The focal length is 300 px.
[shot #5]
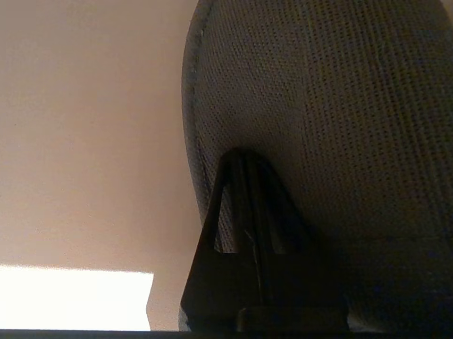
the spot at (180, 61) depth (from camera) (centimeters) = 10.8
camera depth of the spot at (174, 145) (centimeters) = 10.9
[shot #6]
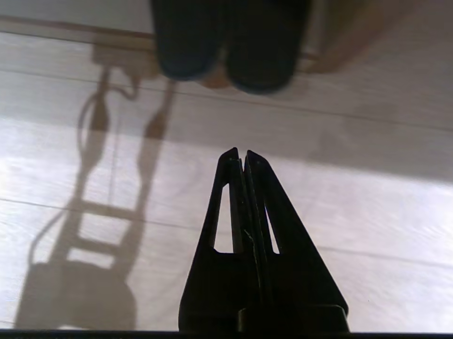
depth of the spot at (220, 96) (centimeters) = 42.5
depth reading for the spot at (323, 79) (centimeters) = 41.4
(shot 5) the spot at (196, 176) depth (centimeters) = 11.0
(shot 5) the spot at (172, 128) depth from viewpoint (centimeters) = 10.9
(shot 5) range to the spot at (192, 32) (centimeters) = 10.8
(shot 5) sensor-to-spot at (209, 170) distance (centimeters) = 11.2
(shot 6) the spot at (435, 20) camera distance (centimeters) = 39.8
